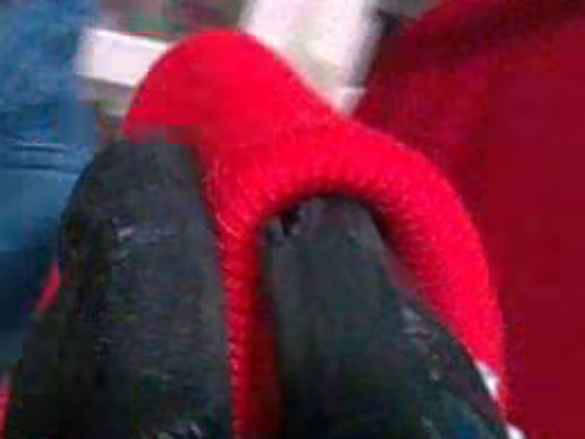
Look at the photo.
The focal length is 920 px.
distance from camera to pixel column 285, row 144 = 74 mm
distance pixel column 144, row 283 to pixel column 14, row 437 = 14 mm
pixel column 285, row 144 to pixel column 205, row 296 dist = 16 mm
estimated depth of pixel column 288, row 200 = 74 mm
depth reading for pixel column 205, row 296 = 65 mm
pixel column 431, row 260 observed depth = 79 mm
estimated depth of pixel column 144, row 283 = 64 mm
